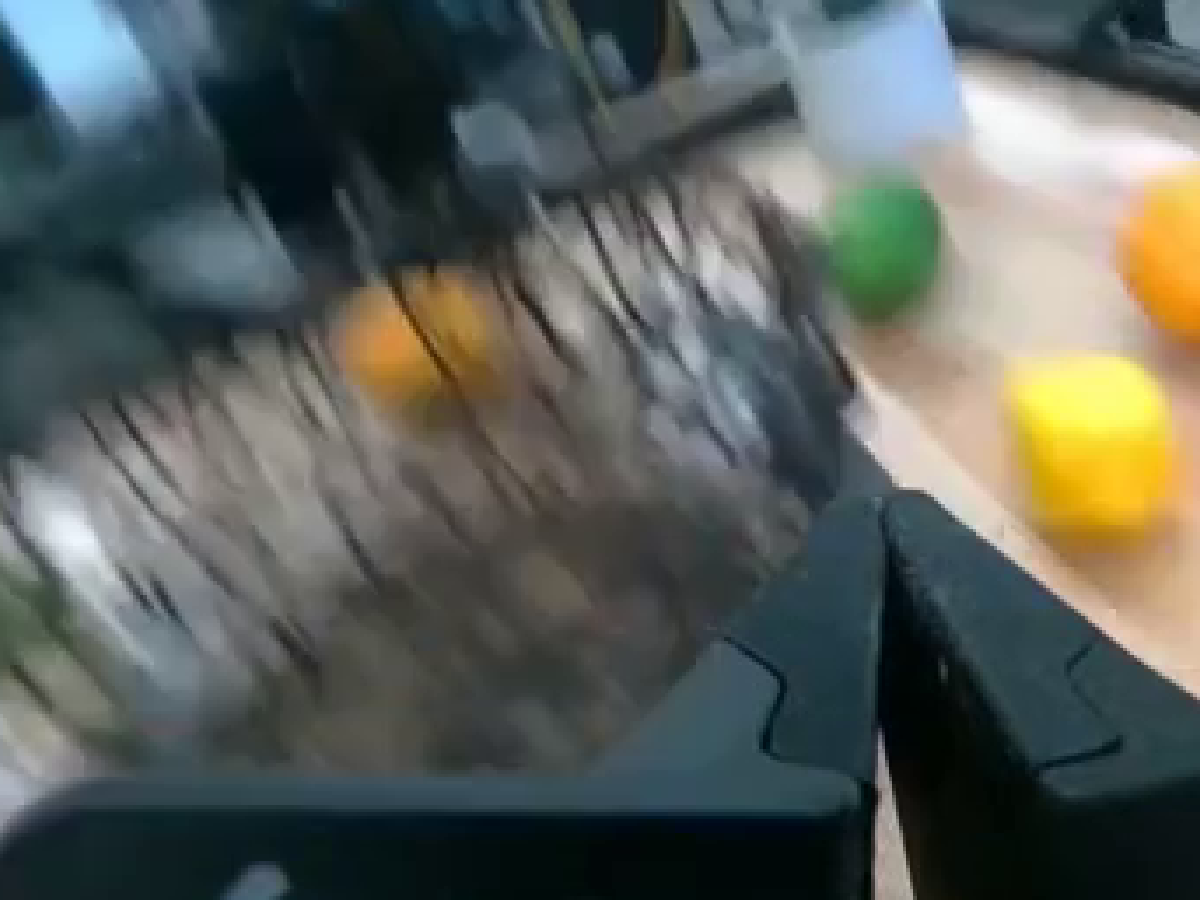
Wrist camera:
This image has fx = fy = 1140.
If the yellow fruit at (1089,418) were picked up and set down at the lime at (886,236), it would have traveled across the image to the left.
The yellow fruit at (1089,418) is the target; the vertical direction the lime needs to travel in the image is down.
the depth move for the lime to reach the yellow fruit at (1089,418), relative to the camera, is closer
